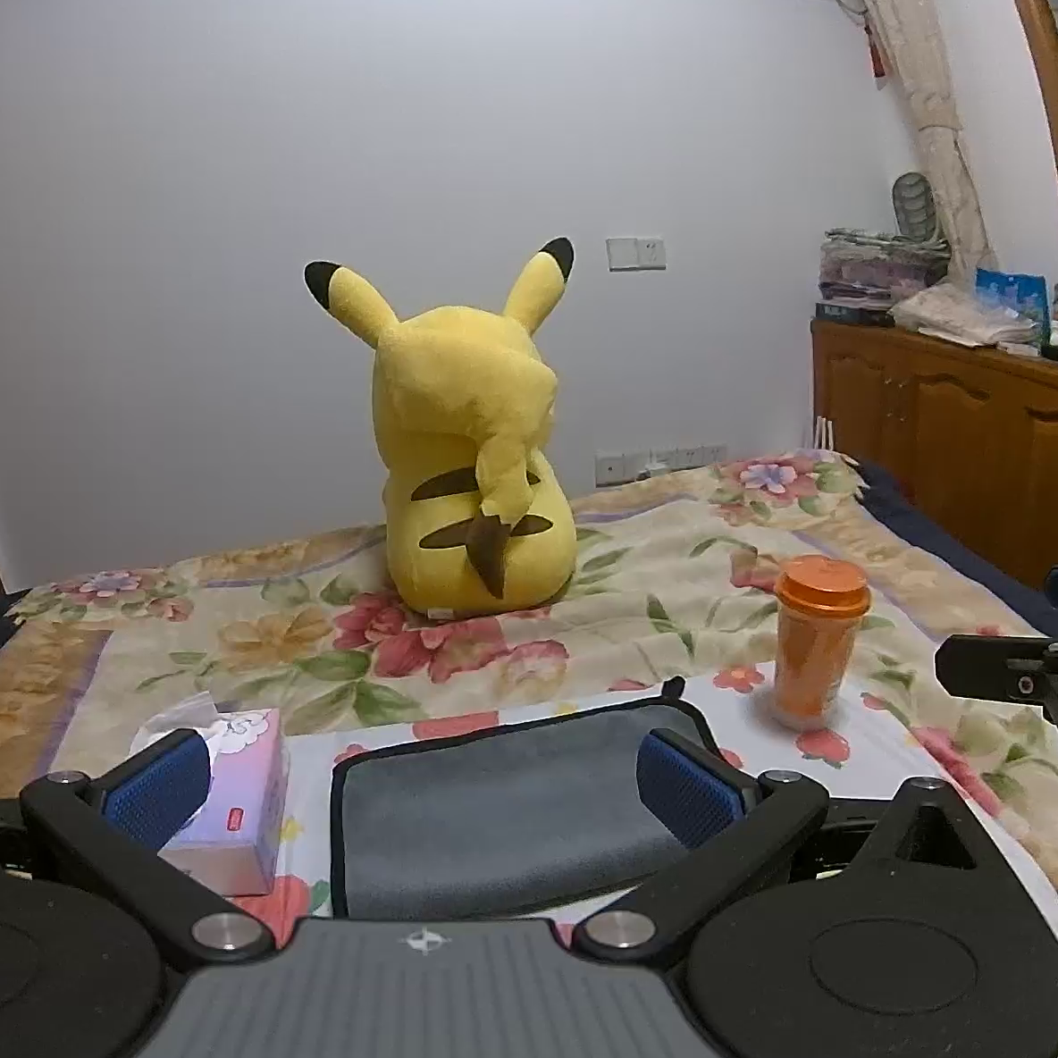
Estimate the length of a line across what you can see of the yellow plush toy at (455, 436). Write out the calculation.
True span ≈ 36.5 cm
Edges: (443, 307), (473, 613)
Apparent span = sqrt((473 - 443)^2 + (613 - 307)^2) = 307 px
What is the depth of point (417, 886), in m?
0.391
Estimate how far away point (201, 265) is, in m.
1.495
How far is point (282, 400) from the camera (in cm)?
166.8
